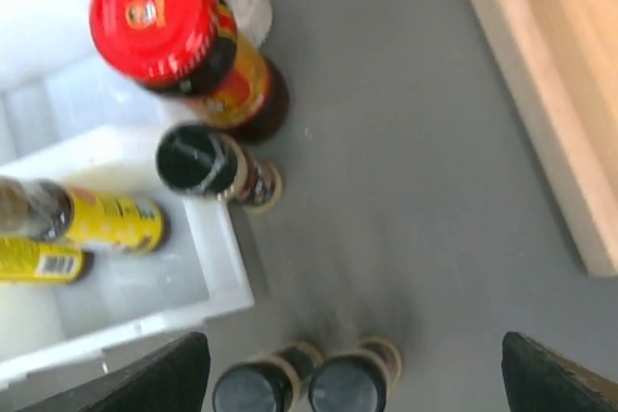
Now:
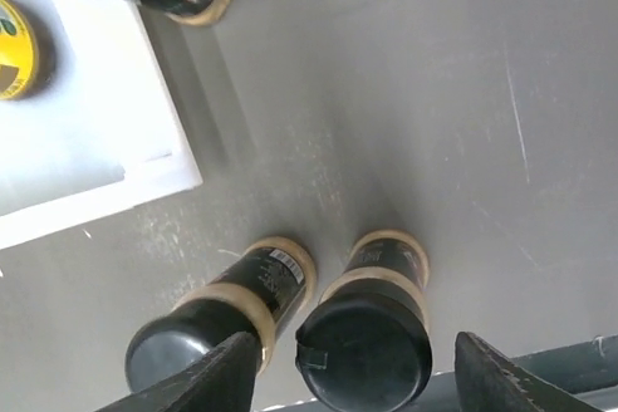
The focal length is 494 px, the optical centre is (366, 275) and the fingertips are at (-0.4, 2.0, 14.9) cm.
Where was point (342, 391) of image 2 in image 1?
out of view
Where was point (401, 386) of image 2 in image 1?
[368, 405]
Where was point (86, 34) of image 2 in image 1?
[198, 219]
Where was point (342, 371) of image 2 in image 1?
[333, 398]
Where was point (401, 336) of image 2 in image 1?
[368, 379]
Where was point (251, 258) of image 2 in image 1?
[284, 349]
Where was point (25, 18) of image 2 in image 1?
[158, 209]
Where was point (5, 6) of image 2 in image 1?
[151, 204]
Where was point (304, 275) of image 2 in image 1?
[317, 363]
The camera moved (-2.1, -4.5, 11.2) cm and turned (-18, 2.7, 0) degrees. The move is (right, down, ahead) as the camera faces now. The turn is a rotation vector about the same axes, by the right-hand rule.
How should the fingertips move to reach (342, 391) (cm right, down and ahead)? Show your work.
Same point in image 1: out of view, so can't triangulate
Depth ≈ 14.6 cm
Right of the camera = (x - centre x) × depth / focal length = (342 - 366) × 14.6 / 494 = -0.7 cm
Down from the camera = (y - centre y) × depth / focal length = (391 - 275) × 14.6 / 494 = 3.4 cm
Offset = (right, down, depth) - fingertips = (-0.7, 3.4, 14.6) - (-0.4, 2.0, 14.9) = (-0.3, 1.4, -0.3) cm
Between the fingers? yes
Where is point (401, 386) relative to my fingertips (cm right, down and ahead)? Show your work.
Same point in image 1: (368, 405)
Lens distortion: small
Without the rotation = (368, 405) rotated by (18, -2.7, 0) degrees = (345, 247)
Parallax in y = 247 - 386 = -139 px
Pixels from centre = 247 - 275 = -28 px
Depth = (focal length × move down - pixels from centre × move ahead) / parallax = (494 × (-4.5) - (-28) × 11.2) / (-139) = (-2223 - (-313.6)) / (-139) = -1909.4 / (-139) = 13.7 cm
Right of the camera = (x - centre x) × depth / focal length = (401 - 366) × 13.7 / 494 = 1.0 cm
Down from the camera = (y - centre y) × depth / focal length = (386 - 275) × 13.7 / 494 = 3.1 cm
Offset = (right, down, depth) - fingertips = (1.0, 3.1, 13.7) - (-0.4, 2.0, 14.9) = (1.4, 1.1, -1.2) cm
Between the fingers? yes
